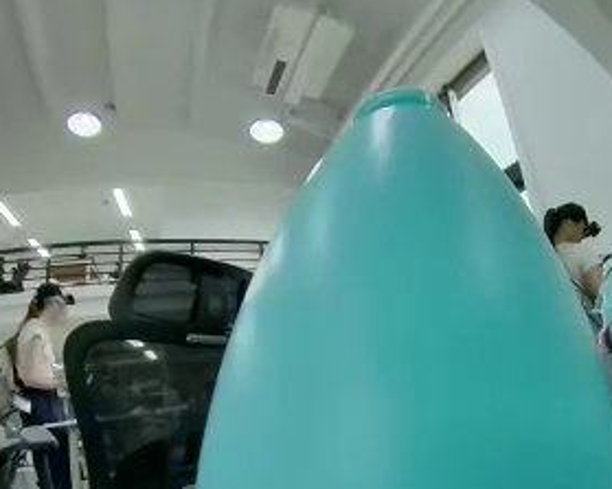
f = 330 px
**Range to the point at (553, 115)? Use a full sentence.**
Along the camera's viewing axis, the point at (553, 115) is 2.42 metres out.

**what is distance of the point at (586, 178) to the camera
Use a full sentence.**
The estimated depth of the point at (586, 178) from the camera is 2.05 metres.

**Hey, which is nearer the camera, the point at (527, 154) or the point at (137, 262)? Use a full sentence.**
Of the point at (527, 154) and the point at (137, 262), the one in front from the camera's view is the point at (137, 262).

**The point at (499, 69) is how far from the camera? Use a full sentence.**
The estimated depth of the point at (499, 69) from the camera is 3.13 metres.

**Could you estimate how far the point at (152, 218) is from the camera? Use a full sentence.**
The depth of the point at (152, 218) is 5.86 metres.

